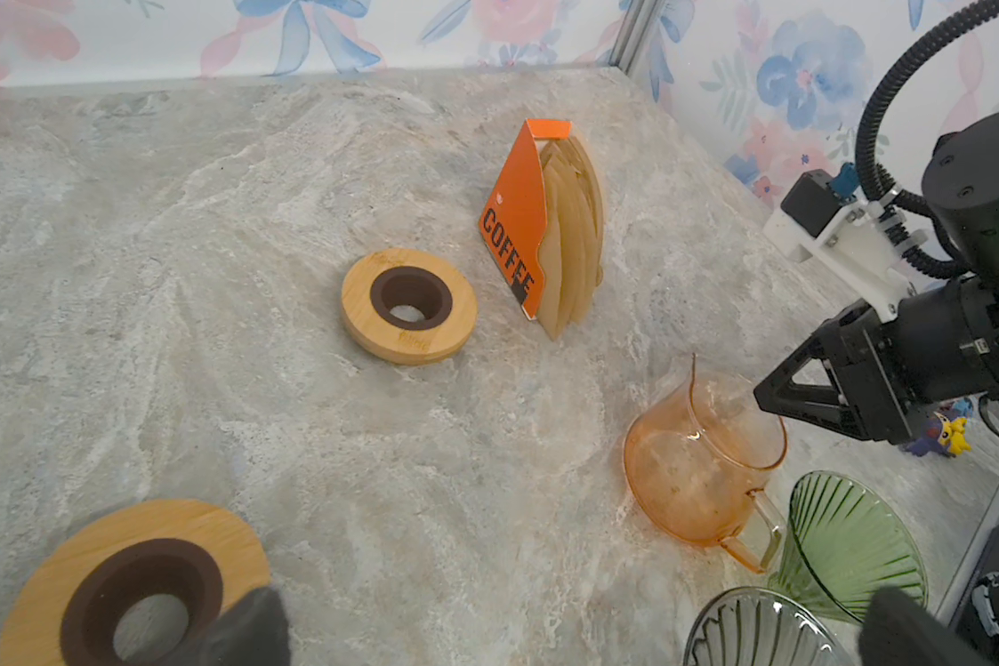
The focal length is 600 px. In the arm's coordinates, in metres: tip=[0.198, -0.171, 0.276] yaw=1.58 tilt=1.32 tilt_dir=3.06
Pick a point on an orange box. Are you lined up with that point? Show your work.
Orange box: pixel (515, 214)
Spot straight below the gripper: below the image
Error right in the image: about 0.024 m
Error up in the image: about 0.385 m
Image right, in the arm's axes = (cos(yaw), sin(yaw)) = (cos(1.58), sin(1.58)) = (-0.009, 1.000)
Image up, in the arm's axes = (-sin(yaw), cos(yaw)) = (-1.000, -0.009)
Move = error right * image right + error up * image up = 0.024 * (-0.009, 1.000) + 0.385 * (-1.000, -0.009) = (-0.385, 0.021) m
Goal = tip + move = (0.198, -0.171) + (-0.385, 0.021) = (-0.187, -0.150) m
Length of the move = sqrt((-0.385)^2 + 0.021^2) = 0.386 m
Lined up (within 0.02 m)? 0.386 >= 0.02, so no
